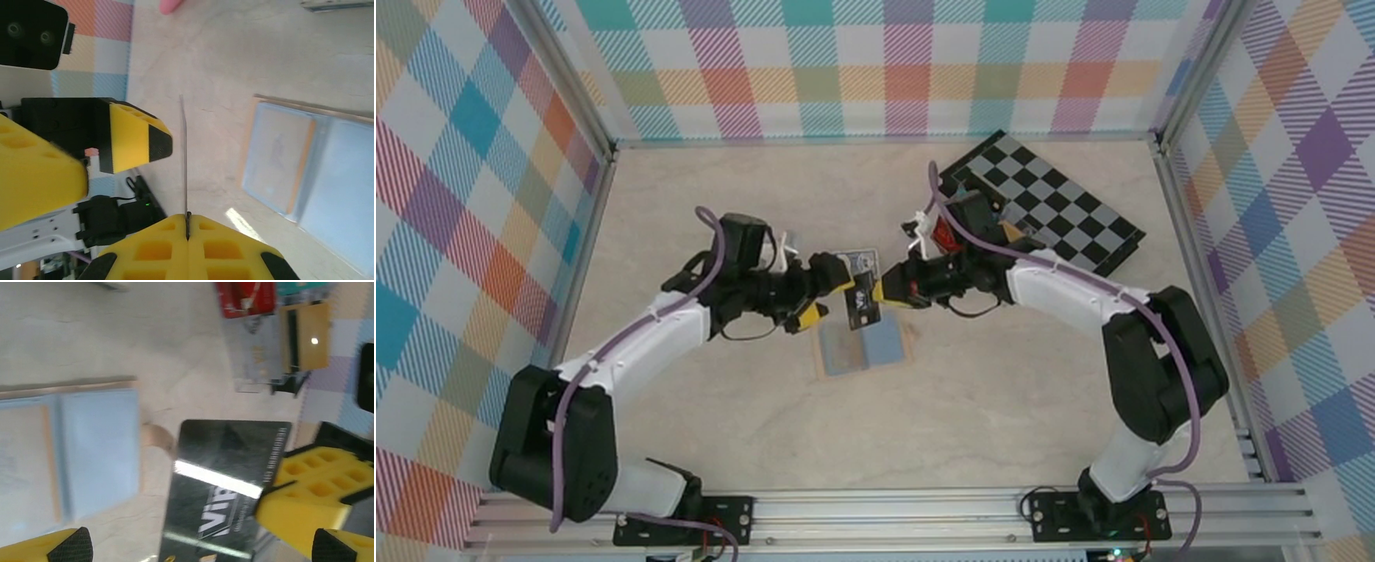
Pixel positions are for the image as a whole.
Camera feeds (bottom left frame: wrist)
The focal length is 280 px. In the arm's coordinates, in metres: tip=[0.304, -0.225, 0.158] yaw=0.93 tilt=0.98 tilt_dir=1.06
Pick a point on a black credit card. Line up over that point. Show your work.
Black credit card: at (225, 502)
Spot straight below the gripper: (14, 456)
Gap right in the image ≈ 0.032 m
Gap up in the image ≈ -0.004 m
Image right, in the arm's axes = (cos(yaw), sin(yaw)) = (cos(0.93), sin(0.93)) = (0.598, 0.802)
Image up, in the arm's axes = (-sin(yaw), cos(yaw)) = (-0.802, 0.598)
Move = gap right × image right + gap up × image up = 0.032 × (0.598, 0.802) + (-0.004) × (-0.802, 0.598) = (0.022, 0.023) m
New position = tip + move = (0.304, -0.225) + (0.022, 0.023) = (0.326, -0.202) m
Distance to move = √(0.022² + 0.023²) = 0.032 m
Lined up to begin with (within 0.02 m)? 0.032 ≥ 0.02, so no
